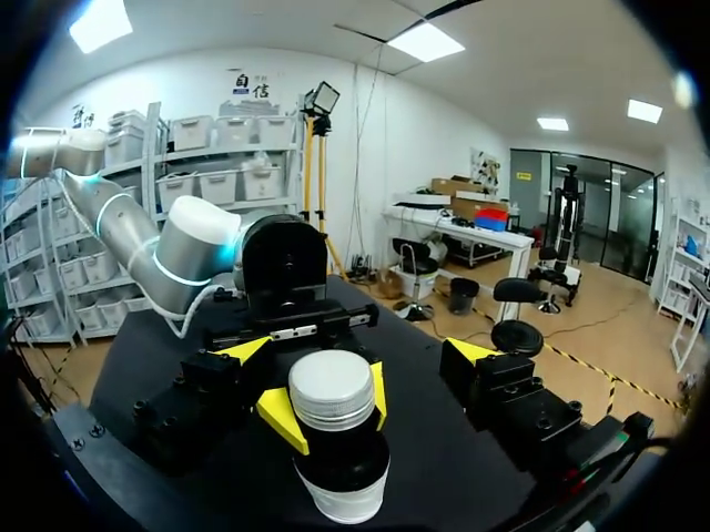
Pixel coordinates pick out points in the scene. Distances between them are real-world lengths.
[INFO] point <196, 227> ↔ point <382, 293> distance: 211 centimetres
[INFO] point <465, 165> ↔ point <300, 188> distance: 300 centimetres
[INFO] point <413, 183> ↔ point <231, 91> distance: 243 centimetres
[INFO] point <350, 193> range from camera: 246 centimetres
